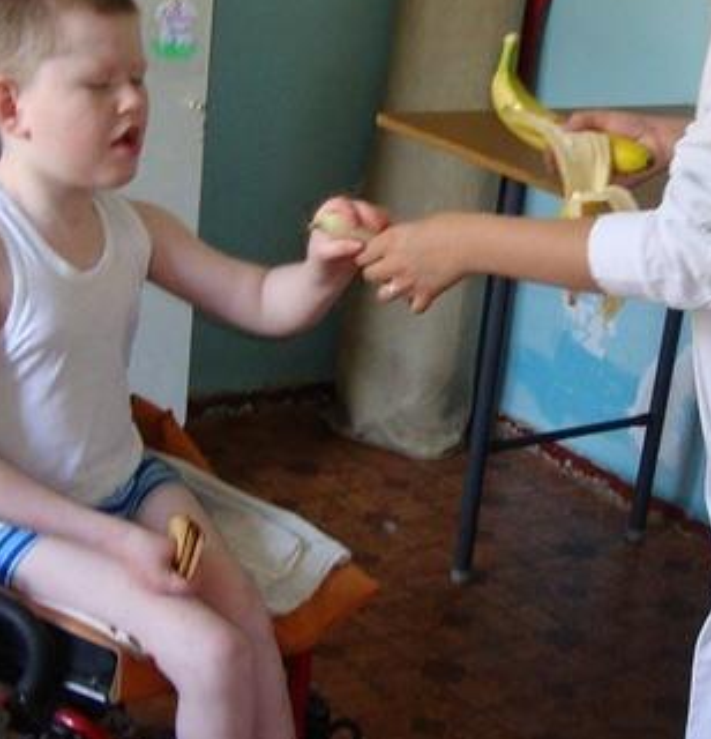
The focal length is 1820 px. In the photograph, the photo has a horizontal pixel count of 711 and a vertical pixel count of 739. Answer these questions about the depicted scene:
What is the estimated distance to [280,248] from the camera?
3.72 m

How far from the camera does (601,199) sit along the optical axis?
2.16 meters

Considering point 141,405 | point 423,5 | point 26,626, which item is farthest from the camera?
point 423,5

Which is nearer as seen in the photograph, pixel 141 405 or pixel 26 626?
pixel 26 626

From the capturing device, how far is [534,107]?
2.54 metres

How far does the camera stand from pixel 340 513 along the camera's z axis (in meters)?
3.34

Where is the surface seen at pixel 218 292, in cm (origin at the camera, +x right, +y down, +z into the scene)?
(-15, -9, 204)

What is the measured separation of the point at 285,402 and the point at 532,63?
870mm

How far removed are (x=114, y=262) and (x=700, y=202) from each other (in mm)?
655

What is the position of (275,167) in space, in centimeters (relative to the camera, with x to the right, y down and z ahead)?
(-16, -40, 364)

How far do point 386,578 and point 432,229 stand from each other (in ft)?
4.67

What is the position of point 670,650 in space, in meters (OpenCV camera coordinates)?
(0.52, 0.46, 2.99)

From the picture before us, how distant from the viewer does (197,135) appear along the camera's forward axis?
3.08m

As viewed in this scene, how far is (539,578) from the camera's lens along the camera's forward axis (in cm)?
319

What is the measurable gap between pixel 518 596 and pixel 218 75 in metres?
1.16

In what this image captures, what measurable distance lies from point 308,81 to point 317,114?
0.07 metres

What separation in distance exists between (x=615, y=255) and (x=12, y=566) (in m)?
0.68

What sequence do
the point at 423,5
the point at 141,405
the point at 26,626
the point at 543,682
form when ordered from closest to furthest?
the point at 26,626 → the point at 141,405 → the point at 543,682 → the point at 423,5

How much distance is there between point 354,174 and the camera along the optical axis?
3.77 metres

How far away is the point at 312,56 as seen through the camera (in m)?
3.60

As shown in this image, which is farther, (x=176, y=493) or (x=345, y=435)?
(x=345, y=435)

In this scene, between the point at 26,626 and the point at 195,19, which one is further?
the point at 195,19

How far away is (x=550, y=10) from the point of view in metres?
3.63
